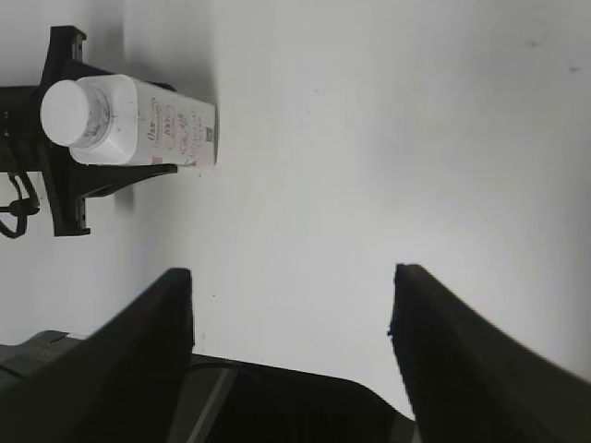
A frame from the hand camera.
Report the depth value at the bottle. Round it. Tell me briefly.
29 centimeters from the camera.

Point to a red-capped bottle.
I don't see the red-capped bottle anywhere in the frame.

Could you estimate how far the surface at (439,274) is from the camera? Round it. Tell me briefly.
It's 32 centimeters away.

